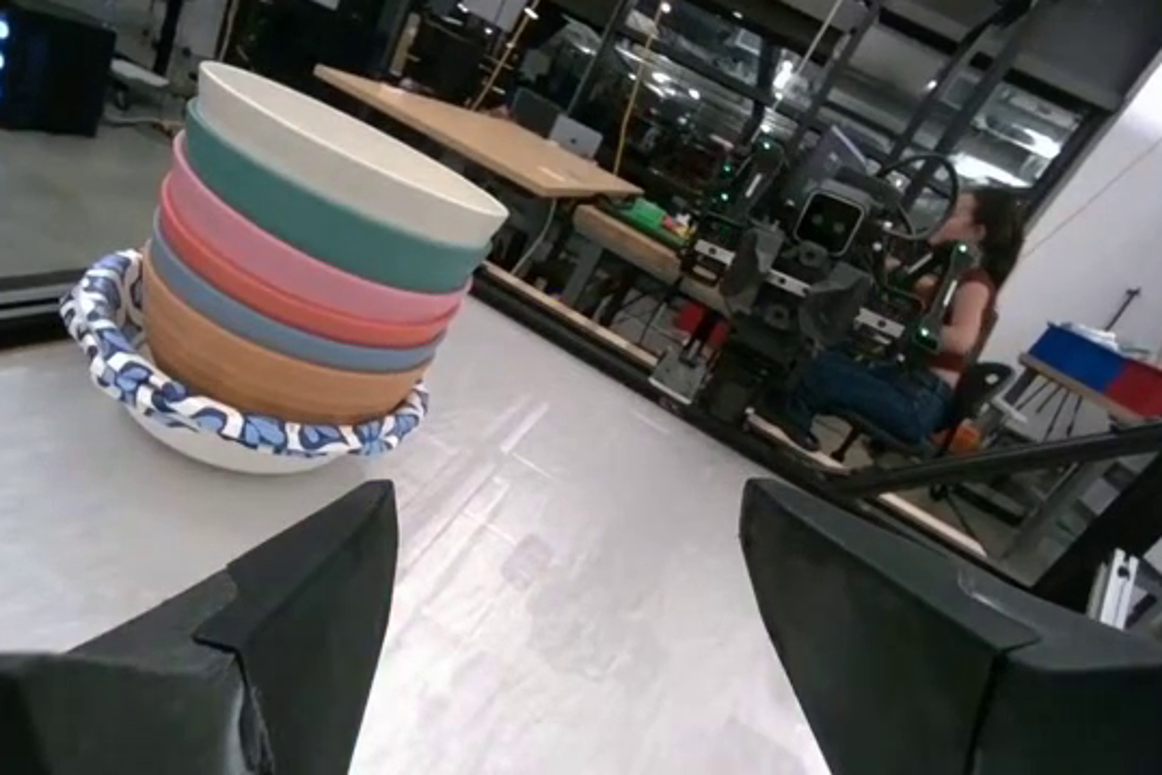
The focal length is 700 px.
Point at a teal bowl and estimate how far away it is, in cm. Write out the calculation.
Position in the image: (329, 232)
Endpoints: (187, 147), (462, 281)
Size in pixels = √((462 − 187)² + (281 − 147)²) = 306 px
Actual size ≈ 13.2 cm
Depth = focal length × actual size ÷ size in pixels = 700 × 13.2 ÷ 306 = 30.2 cm
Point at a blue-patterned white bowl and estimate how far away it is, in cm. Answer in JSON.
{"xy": [262, 443], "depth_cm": 32.0}
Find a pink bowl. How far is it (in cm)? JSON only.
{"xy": [279, 266], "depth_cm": 29.6}
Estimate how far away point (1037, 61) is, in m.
4.220
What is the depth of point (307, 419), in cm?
34.3
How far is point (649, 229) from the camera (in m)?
2.398
